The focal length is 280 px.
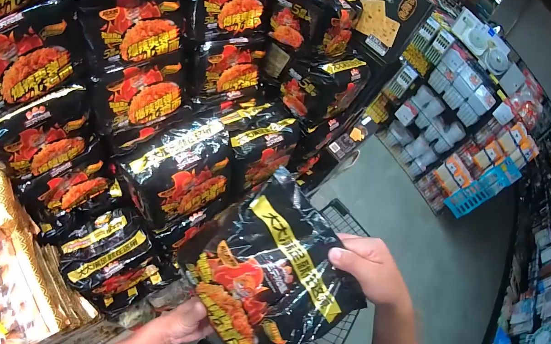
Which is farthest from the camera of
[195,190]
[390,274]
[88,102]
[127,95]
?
[195,190]

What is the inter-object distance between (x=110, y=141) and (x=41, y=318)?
0.35 metres

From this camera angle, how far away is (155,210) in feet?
1.60

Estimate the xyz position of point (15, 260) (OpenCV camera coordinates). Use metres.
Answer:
(-0.413, 0.131, 0.288)

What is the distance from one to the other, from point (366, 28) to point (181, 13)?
0.44m

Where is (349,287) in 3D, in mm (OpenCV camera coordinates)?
(100, 143, 331)

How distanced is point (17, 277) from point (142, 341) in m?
0.24

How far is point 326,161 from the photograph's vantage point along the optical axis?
90.6 cm

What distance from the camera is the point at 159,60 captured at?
462mm

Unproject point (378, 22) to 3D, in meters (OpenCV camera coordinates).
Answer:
(0.272, -0.373, 0.596)

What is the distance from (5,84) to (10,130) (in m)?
0.08

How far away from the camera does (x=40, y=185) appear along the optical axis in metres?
0.39

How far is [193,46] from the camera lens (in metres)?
0.50

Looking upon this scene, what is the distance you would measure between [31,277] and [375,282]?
0.50m

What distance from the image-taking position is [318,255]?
1.111 ft

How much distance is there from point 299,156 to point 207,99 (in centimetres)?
27.8

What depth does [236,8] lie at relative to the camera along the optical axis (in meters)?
0.50

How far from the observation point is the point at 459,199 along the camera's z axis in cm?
215.2

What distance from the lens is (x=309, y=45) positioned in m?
0.55

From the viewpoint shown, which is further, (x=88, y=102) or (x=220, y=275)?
(x=88, y=102)

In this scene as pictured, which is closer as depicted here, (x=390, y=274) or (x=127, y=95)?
(x=390, y=274)

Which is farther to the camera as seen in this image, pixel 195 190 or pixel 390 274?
pixel 195 190

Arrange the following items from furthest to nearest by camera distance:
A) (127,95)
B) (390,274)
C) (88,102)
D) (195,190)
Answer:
(195,190), (127,95), (88,102), (390,274)
